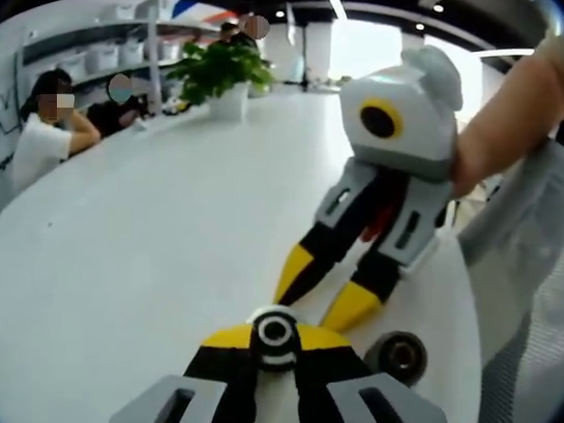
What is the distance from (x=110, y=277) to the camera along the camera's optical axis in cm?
16.0

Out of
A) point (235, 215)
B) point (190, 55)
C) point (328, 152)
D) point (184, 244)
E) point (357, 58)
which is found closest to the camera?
point (184, 244)

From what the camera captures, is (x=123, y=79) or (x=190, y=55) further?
(x=123, y=79)

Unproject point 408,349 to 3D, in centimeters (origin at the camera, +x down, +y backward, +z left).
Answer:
(8.2, -9.9, -7.9)

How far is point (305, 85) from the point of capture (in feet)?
6.221

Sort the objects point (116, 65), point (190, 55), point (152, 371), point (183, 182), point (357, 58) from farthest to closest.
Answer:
point (357, 58), point (116, 65), point (190, 55), point (183, 182), point (152, 371)

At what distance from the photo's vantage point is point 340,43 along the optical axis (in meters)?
3.723

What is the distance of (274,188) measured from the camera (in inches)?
11.61

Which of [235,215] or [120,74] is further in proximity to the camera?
[120,74]

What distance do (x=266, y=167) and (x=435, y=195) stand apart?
10.90 inches

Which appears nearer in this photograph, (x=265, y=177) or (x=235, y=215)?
(x=235, y=215)

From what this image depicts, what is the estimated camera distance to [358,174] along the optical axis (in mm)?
159

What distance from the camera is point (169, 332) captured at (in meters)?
0.127

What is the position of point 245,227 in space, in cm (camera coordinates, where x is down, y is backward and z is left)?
(1.6, -22.9, 3.8)

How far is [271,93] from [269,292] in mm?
1710

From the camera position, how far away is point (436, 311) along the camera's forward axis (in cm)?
13.8

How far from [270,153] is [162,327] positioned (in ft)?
1.135

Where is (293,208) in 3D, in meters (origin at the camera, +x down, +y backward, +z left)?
(-0.004, -0.257, -0.013)

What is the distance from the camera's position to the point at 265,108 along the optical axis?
0.893 metres

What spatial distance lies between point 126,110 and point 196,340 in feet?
6.645

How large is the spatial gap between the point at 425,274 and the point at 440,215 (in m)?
0.093

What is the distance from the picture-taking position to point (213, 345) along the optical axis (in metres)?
0.074

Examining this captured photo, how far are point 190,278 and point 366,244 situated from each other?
0.554ft
